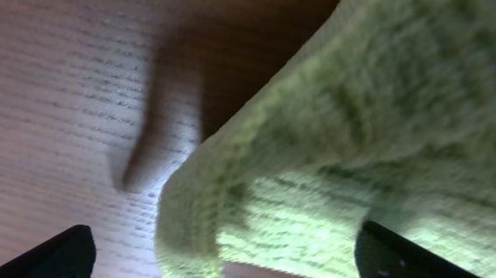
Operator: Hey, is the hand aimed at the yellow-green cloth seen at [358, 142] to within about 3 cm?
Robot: no
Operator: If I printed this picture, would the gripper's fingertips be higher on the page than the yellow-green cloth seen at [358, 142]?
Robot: no
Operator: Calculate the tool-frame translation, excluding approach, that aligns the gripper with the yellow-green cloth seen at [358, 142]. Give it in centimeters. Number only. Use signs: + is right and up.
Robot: [4.3, 3.3]
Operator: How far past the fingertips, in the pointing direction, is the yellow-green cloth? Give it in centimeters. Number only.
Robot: 0.6
